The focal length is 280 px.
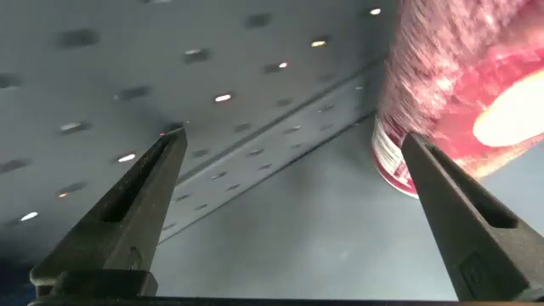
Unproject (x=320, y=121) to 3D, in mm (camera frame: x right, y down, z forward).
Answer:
(30, -22, 177)

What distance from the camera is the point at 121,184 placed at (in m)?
0.089

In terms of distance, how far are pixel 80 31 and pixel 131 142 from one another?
4.7 centimetres

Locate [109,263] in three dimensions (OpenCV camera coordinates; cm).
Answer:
(-4.0, 2.6, 6.7)

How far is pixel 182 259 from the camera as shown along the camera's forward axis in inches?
7.43

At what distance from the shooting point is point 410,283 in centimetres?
16.2

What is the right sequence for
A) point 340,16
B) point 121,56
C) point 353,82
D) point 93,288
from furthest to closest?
point 353,82 → point 340,16 → point 121,56 → point 93,288

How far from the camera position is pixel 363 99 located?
18.3cm

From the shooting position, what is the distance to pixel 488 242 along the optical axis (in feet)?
0.245

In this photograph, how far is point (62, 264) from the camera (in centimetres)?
6.5

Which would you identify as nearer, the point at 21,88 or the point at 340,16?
the point at 21,88

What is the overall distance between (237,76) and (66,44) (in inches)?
2.26

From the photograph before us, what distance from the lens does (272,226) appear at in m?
0.189

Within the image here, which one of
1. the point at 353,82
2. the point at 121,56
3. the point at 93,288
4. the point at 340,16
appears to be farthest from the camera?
the point at 353,82

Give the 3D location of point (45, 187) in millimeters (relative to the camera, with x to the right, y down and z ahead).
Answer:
(-89, 12, 107)

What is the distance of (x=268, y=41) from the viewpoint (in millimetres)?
109

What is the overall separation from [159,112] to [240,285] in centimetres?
12.3

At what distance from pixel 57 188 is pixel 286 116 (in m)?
0.110

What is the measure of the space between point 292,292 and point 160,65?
0.147m

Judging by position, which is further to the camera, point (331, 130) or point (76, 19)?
point (331, 130)

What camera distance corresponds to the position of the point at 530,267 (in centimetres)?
6.6

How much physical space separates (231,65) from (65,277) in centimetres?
8.4
